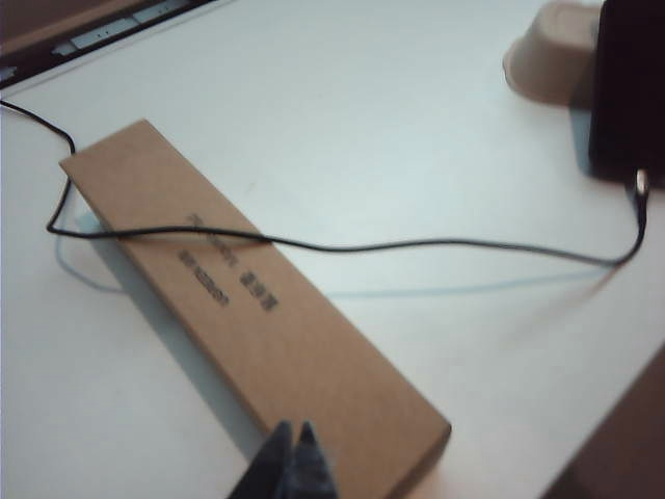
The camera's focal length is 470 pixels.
(1) Exercise: find the lateral displacement from the fingertips to the black phone. Roughly is fine. Answer in a sentence.
Solution: It comes to 0.24 metres to the right.
(2) How far should I advance the hand so its fingertips are level with the black phone? Roughly is fine. Tell me briefly.
Solution: About 0.31 metres, forward only.
